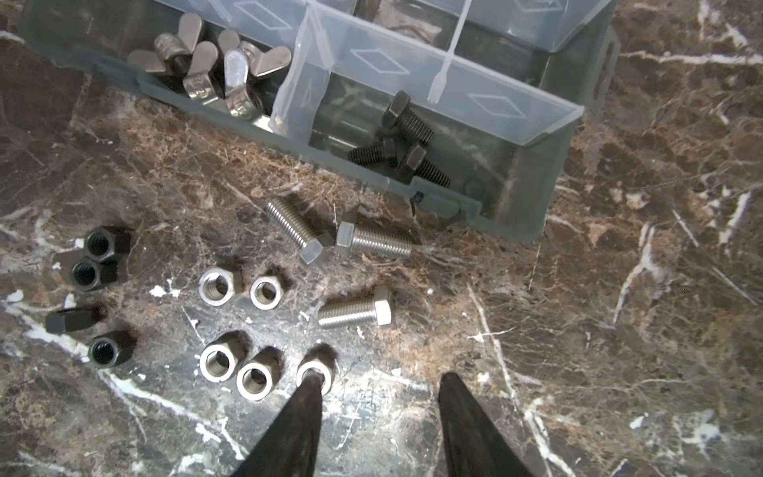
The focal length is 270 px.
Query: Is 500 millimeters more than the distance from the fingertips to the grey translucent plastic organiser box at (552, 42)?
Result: Yes.
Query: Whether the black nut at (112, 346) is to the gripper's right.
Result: No.
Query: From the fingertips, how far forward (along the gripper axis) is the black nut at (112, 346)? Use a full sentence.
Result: The remaining forward travel before the fingers are even with the black nut at (112, 346) is 66 millimeters.
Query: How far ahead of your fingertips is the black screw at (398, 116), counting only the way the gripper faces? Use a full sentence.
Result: For the fingertips to be even with the black screw at (398, 116), the arm must advance 121 millimeters.
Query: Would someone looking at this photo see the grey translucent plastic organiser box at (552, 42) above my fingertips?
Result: Yes.
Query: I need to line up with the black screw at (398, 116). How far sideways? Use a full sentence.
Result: In the left-right direction, the black screw at (398, 116) is displaced from the claw by 10 millimeters to the right.
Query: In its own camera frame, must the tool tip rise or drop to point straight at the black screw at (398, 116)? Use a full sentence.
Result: For the fingers to point right at the black screw at (398, 116), the wrist-cam view says move up.
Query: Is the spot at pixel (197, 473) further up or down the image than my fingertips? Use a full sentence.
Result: In the image, the spot at pixel (197, 473) appears further down.
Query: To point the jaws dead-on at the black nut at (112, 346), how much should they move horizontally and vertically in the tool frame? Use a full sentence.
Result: It's 180 millimeters to the left and 53 millimeters down in the gripper's frame.
